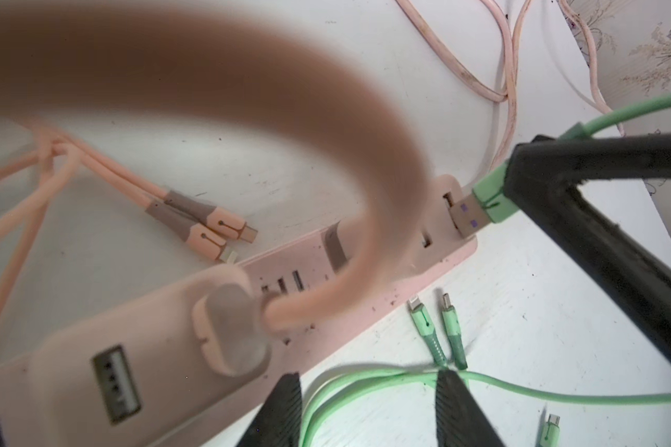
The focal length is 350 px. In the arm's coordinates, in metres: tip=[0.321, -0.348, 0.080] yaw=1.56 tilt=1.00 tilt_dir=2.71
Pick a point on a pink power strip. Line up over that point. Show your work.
Pink power strip: pixel (14, 437)
Going straight down, the gripper lands at: (284, 377)
Offset right in the picture: about -0.078 m
Offset up in the picture: about -0.009 m
Picture right, in the arm's axes = (cos(yaw), sin(yaw)) = (cos(1.56), sin(1.56)) = (0.011, 1.000)
Picture up, in the arm's axes = (-sin(yaw), cos(yaw)) = (-1.000, 0.011)
Move = offset right * picture right + offset up * picture up = -0.078 * (0.011, 1.000) + (-0.009) * (-1.000, 0.011) = (0.008, -0.078) m
Target = tip + move = (0.321, -0.348) + (0.008, -0.078) = (0.329, -0.426) m
Length of the move = sqrt(0.008^2 + (-0.078)^2) = 0.078 m
Lined up before the move (within 0.02 m)? 0.078 >= 0.02, so no
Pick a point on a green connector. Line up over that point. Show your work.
Green connector: pixel (451, 324)
Going straight down, the gripper lands at: (284, 377)
Offset right in the picture: about 0.095 m
Offset up in the picture: about 0.023 m
Picture right, in the arm's axes = (cos(yaw), sin(yaw)) = (cos(1.56), sin(1.56)) = (0.011, 1.000)
Picture up, in the arm's axes = (-sin(yaw), cos(yaw)) = (-1.000, 0.011)
Move = offset right * picture right + offset up * picture up = 0.095 * (0.011, 1.000) + 0.023 * (-1.000, 0.011) = (-0.022, 0.095) m
Target = tip + move = (0.321, -0.348) + (-0.022, 0.095) = (0.299, -0.253) m
Length of the move = sqrt((-0.022)^2 + 0.095^2) = 0.098 m
Lined up before the move (within 0.02 m)? 0.098 >= 0.02, so no
